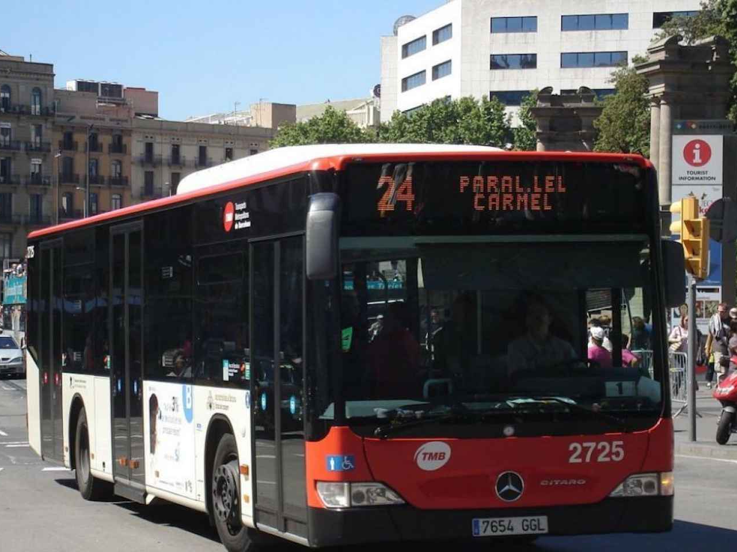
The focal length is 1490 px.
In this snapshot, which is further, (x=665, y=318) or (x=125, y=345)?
(x=125, y=345)

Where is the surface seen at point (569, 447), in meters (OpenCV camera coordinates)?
(1.19, 1.02, 8.89)

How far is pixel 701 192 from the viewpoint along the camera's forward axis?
28.1 meters

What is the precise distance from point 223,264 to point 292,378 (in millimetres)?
1710

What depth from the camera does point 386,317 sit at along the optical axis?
8.74m

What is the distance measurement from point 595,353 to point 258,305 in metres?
2.23

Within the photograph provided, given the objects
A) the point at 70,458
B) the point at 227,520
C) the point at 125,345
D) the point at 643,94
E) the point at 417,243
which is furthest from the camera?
the point at 643,94

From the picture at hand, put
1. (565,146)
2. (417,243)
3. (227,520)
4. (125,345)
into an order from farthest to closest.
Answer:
(565,146) → (125,345) → (227,520) → (417,243)

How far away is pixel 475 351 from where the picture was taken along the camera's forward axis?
879cm

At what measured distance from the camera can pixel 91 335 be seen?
46.6 ft

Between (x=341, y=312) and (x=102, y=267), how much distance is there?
5528 millimetres

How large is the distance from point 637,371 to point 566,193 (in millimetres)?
1173

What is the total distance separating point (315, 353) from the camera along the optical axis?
8.78 meters

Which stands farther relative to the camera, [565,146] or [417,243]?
[565,146]

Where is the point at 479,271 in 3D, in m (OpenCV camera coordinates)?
(0.66, -0.03, 8.90)

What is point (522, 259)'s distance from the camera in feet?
29.5

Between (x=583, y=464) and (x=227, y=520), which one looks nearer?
(x=583, y=464)

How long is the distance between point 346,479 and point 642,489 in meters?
1.86

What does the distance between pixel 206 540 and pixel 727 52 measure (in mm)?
28291

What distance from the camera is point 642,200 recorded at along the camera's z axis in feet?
30.6

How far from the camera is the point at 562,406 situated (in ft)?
29.3

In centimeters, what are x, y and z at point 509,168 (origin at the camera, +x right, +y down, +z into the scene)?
(85, -65, 909)

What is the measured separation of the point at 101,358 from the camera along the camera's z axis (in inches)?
545
